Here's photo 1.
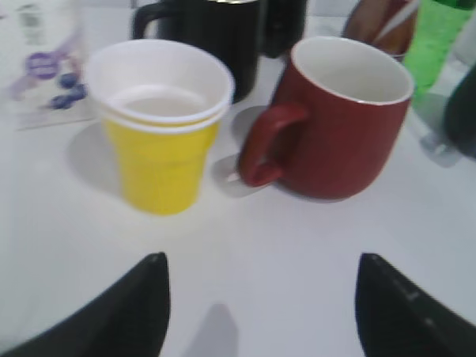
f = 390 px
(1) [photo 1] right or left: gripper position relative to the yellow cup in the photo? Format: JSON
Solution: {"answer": "right"}
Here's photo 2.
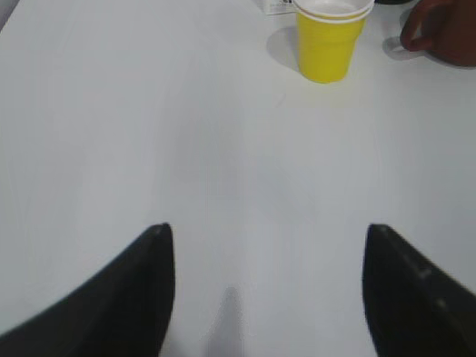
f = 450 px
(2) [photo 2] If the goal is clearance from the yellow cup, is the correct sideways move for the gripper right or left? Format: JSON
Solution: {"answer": "left"}
